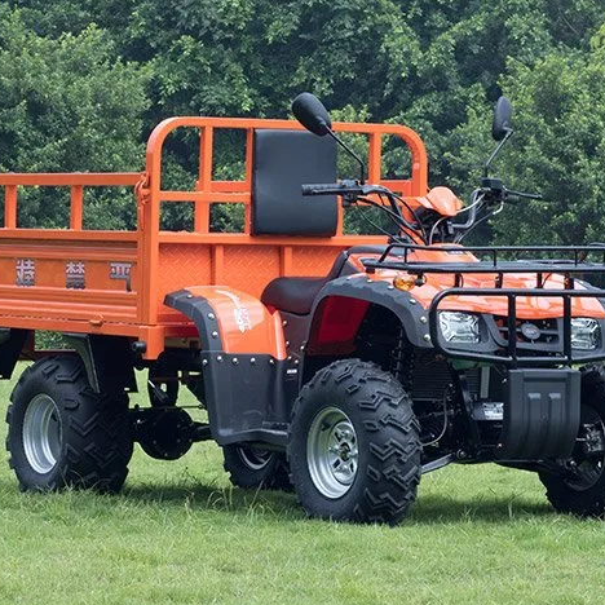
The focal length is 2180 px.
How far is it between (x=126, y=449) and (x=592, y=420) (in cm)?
277

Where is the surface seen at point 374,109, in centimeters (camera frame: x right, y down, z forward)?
(148, -397, 4468)

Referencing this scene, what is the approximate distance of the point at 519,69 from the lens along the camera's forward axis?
1545 inches

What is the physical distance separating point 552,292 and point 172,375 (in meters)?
2.73

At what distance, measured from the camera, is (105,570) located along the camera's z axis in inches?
348

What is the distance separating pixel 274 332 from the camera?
443 inches

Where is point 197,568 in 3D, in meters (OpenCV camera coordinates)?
(-0.43, 1.09, 8.94)

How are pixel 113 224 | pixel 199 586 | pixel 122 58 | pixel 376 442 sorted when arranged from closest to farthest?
1. pixel 199 586
2. pixel 376 442
3. pixel 113 224
4. pixel 122 58

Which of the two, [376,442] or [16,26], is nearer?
[376,442]

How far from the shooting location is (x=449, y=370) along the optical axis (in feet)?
35.6

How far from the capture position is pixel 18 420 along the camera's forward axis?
40.9ft

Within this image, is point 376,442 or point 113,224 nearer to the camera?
point 376,442

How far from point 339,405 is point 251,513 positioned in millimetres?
965

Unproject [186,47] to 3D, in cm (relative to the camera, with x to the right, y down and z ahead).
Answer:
(-229, -505, 4302)

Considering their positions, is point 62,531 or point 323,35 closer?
point 62,531

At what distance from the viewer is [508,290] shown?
398 inches

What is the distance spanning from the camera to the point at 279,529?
10.2 metres

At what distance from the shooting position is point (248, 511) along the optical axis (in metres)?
11.2

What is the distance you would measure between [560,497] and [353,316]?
1400 mm

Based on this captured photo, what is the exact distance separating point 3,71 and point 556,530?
89.0ft

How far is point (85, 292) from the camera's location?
38.9 ft

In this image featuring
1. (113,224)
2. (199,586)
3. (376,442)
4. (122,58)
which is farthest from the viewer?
(122,58)

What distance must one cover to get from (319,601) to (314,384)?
2573 mm
